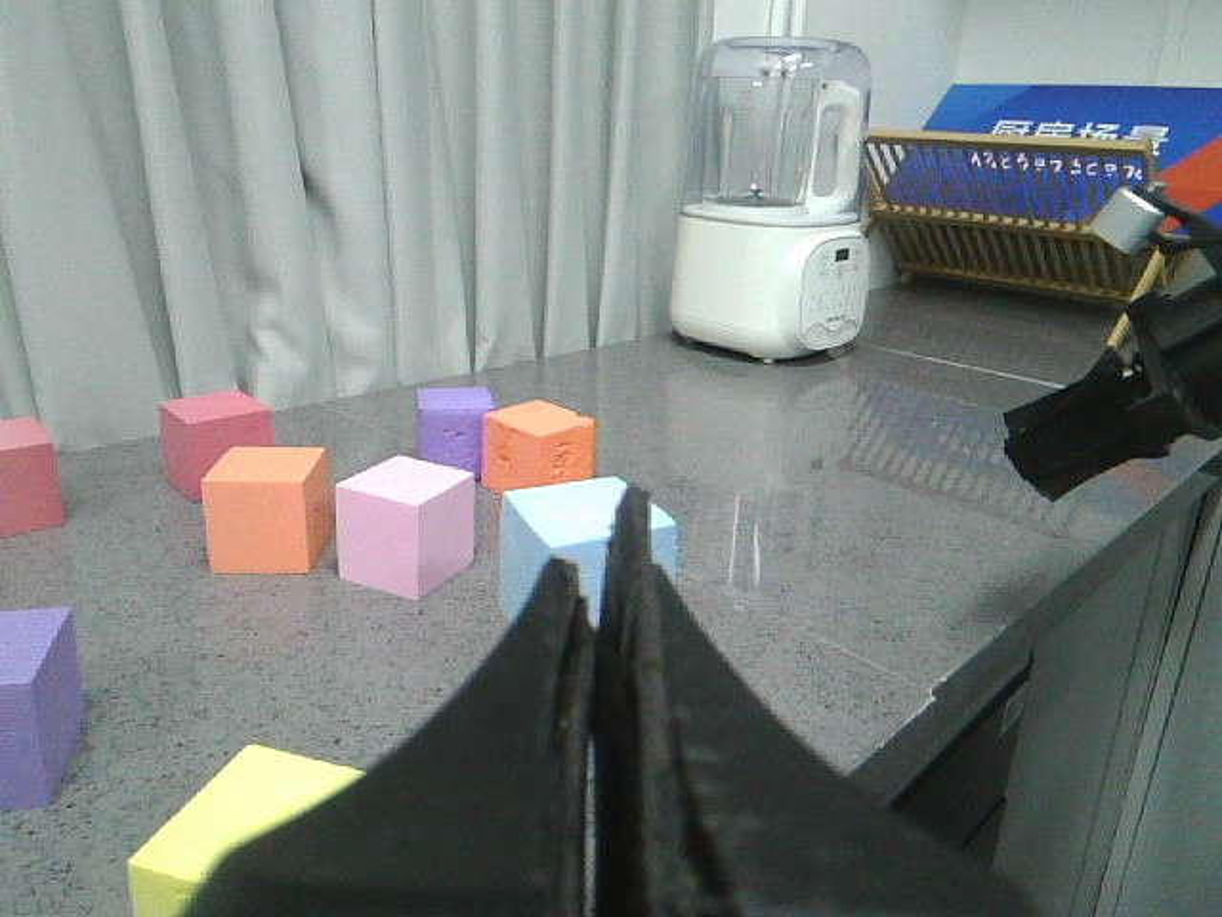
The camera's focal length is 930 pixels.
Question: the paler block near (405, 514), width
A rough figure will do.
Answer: I'd say 8 cm.

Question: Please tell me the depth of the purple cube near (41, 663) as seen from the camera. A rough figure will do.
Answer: The depth is 38 cm.

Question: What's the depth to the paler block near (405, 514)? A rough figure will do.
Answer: The camera is 54 cm from the paler block near (405, 514).

